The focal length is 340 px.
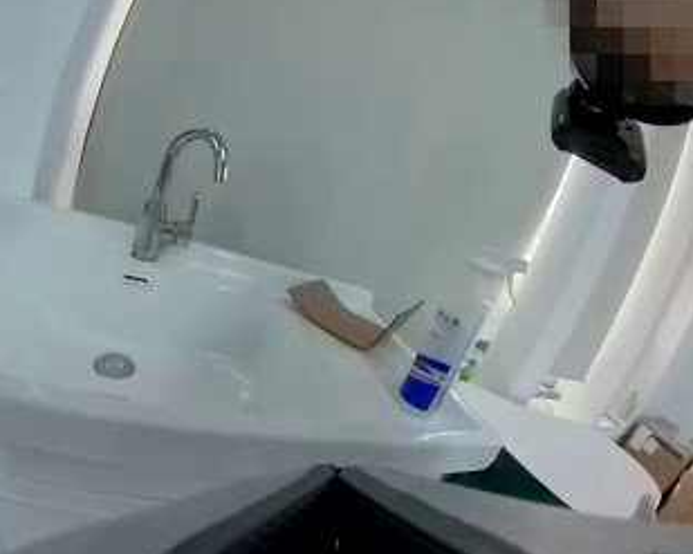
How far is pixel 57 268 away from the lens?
0.481 meters

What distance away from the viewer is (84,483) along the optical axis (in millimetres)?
258

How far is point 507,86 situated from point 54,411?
1.368 meters

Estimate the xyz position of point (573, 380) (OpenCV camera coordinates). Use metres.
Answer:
(1.362, 0.594, 1.767)

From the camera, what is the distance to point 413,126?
966 mm

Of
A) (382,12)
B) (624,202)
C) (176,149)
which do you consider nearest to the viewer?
(176,149)

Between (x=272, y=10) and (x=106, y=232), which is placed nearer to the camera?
(x=106, y=232)

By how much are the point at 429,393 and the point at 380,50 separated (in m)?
0.891

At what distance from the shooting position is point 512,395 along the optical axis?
4.260 ft

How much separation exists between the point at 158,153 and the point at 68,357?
1.726 feet

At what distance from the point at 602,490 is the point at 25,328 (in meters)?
1.405

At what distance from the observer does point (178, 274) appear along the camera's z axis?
59.9cm

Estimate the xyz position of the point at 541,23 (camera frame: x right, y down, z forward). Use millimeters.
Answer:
(707, -931, 999)

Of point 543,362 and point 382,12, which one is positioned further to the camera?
point 543,362

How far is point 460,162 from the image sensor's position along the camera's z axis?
1063 millimetres

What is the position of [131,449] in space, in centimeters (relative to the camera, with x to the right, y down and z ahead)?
(-17.8, 14.1, 22.8)

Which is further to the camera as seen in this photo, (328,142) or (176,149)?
(328,142)

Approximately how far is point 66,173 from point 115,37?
1.132ft

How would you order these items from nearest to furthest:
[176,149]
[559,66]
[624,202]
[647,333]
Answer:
[176,149] → [559,66] → [624,202] → [647,333]

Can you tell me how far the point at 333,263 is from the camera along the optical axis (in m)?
1.009

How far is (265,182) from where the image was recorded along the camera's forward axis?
2.834ft

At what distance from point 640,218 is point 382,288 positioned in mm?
1602

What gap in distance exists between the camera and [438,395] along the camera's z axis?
1.434 ft
